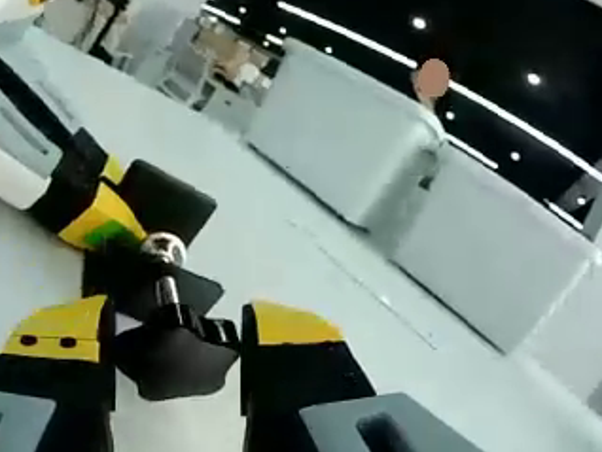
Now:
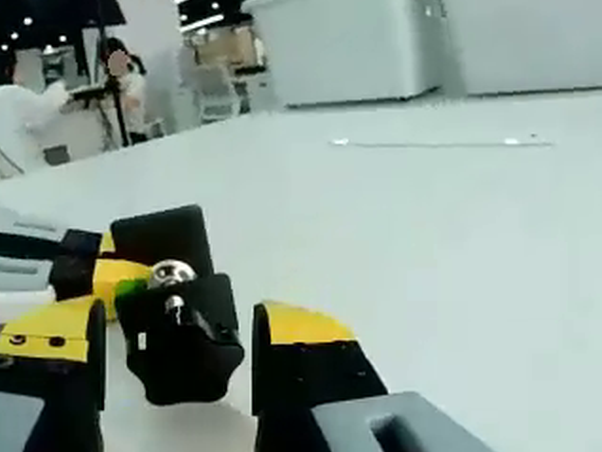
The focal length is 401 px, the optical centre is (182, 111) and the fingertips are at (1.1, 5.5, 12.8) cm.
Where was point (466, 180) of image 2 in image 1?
[374, 330]
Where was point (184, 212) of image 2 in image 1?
[205, 200]
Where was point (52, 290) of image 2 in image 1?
[48, 183]
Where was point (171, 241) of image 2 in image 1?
[176, 215]
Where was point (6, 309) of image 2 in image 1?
out of view
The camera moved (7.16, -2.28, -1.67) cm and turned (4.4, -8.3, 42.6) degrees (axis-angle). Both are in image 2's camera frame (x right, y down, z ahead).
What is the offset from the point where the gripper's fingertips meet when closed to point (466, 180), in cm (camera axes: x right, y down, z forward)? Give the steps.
In image 1: (374, 330)
Lens distortion: too large to triangulate
Depth ≈ 26.6 cm
Right of the camera ≈ 23.4 cm
Down from the camera ≈ 5.7 cm
From the fingertips = (right, down, depth) - fingertips = (23.4, 5.7, 26.6) - (1.1, 5.5, 12.8) = (22.3, 0.2, 13.8) cm
Would the fingertips close on that exact spot? no
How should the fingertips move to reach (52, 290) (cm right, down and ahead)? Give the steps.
In image 1: (48, 183)
Lens distortion: too large to triangulate
Depth ≈ 16.6 cm
Right of the camera ≈ -6.1 cm
Down from the camera ≈ 8.3 cm
From the fingertips = (right, down, depth) - fingertips = (-6.1, 8.3, 16.6) - (1.1, 5.5, 12.8) = (-7.2, 2.8, 3.8) cm
Would the fingertips close on that exact spot? no
